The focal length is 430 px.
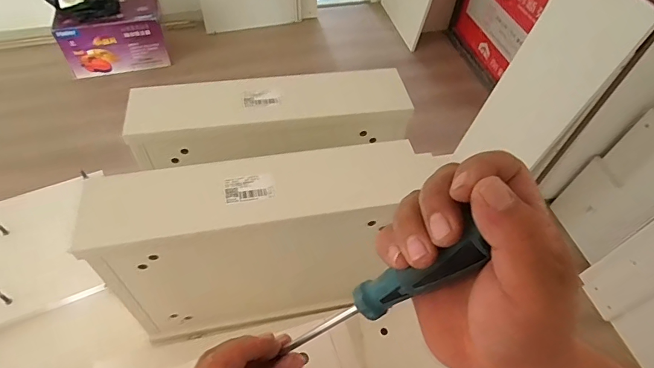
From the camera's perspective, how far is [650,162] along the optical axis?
5.377ft

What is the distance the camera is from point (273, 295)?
2.181 ft

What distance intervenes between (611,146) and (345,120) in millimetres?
1613

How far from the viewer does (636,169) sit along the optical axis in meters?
1.68

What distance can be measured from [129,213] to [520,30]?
265.6 centimetres

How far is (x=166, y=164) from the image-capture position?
64.7cm

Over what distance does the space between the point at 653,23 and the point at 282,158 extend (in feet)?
4.92

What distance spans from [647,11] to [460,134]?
121.1 centimetres

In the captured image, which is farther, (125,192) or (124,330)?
(124,330)

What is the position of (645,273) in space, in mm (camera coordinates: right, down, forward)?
(1151, 324, 1538)

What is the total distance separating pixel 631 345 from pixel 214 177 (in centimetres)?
179.2

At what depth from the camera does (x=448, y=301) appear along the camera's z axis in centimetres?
25.7

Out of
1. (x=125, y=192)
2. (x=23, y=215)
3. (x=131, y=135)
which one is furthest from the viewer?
(x=23, y=215)

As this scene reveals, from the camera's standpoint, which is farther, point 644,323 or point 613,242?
point 613,242

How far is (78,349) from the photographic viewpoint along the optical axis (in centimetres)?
64.2

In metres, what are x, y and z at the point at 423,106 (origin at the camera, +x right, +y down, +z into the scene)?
(0.606, -0.488, 2.679)

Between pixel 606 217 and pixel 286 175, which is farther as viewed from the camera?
pixel 606 217

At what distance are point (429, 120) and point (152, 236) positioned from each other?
93.22 inches

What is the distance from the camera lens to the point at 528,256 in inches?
7.94

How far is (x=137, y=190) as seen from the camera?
1.588 feet

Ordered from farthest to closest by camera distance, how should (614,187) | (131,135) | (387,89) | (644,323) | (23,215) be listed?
1. (614,187)
2. (644,323)
3. (23,215)
4. (387,89)
5. (131,135)

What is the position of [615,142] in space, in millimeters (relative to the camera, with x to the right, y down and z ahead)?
(1219, -177, 1799)

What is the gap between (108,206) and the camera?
476 millimetres
